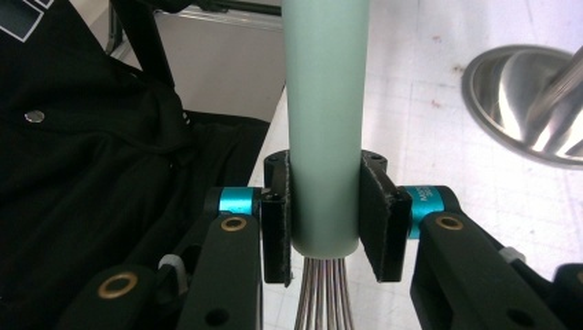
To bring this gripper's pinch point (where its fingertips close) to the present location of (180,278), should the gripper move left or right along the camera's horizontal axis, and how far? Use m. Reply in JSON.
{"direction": "left", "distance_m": 0.033}

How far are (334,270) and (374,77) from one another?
0.25m

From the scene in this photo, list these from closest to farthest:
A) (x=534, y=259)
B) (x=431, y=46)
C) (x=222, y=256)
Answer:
(x=222, y=256), (x=534, y=259), (x=431, y=46)

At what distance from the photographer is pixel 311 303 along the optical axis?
0.09 m

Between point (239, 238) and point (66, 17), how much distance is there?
16.18 inches

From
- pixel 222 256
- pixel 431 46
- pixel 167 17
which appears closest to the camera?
pixel 222 256

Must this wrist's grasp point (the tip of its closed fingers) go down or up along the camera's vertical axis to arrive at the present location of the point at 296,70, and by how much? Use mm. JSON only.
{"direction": "up", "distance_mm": 32}

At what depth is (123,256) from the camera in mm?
295

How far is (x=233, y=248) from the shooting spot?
6.3 centimetres

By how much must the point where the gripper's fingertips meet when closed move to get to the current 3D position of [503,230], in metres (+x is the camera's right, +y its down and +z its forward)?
(0.148, 0.042, 0.107)

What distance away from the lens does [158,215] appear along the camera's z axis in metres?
0.32

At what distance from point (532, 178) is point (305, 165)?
0.798 ft

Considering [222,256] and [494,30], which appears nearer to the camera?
[222,256]

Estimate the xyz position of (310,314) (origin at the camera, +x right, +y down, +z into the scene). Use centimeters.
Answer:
(0.6, 4.5, 8.9)

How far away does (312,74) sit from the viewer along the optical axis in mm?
80

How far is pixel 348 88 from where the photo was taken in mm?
82

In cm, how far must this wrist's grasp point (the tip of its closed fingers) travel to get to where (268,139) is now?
16.2

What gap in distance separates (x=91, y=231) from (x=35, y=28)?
0.23 meters

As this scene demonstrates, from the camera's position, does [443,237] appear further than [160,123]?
No

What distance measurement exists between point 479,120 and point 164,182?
328 mm

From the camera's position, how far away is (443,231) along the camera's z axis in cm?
6.7

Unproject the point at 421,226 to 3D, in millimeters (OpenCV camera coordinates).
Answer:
(31, 15, 72)

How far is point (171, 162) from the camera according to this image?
366mm

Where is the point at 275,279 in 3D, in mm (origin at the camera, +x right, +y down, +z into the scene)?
(-4, 32, 82)

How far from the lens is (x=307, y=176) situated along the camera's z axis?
0.09 metres

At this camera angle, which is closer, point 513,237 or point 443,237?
point 443,237

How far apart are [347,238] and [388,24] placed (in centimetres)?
33.3
